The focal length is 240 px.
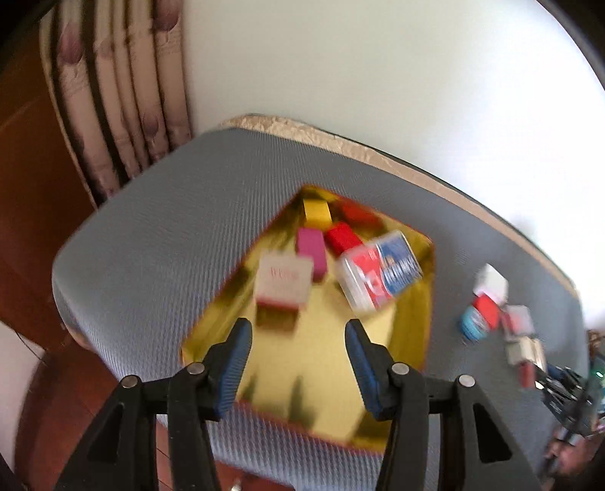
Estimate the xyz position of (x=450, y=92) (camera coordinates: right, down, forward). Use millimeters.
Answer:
(313, -329, 343)

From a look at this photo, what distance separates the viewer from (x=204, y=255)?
0.879ft

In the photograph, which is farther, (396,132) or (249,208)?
(396,132)

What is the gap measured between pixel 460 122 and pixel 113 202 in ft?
2.32

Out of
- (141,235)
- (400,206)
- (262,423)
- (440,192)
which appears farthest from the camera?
(440,192)

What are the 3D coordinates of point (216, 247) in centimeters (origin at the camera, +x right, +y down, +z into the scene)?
(-10.6, 0.2, 27.8)

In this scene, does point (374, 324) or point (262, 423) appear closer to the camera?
point (262, 423)

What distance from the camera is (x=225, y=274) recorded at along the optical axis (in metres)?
0.26

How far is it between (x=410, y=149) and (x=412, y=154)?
15mm

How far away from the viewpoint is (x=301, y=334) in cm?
22.7

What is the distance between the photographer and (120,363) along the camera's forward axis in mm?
170

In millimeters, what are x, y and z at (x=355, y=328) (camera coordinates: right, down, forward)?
(24, 37, 99)

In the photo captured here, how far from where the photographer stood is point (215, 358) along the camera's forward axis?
0.07 metres

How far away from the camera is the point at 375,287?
223 mm

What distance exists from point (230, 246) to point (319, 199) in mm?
129

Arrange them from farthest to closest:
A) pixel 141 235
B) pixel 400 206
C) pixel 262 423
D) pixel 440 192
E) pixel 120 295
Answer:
pixel 440 192 > pixel 400 206 > pixel 141 235 > pixel 120 295 > pixel 262 423

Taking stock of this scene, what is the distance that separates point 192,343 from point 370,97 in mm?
557

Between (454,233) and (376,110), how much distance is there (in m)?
0.32

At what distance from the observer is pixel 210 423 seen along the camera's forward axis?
156mm

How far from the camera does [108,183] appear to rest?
20.13 inches

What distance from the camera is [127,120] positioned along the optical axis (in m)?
0.48

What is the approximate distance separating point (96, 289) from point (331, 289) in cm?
30.6

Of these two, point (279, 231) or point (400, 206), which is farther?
point (400, 206)
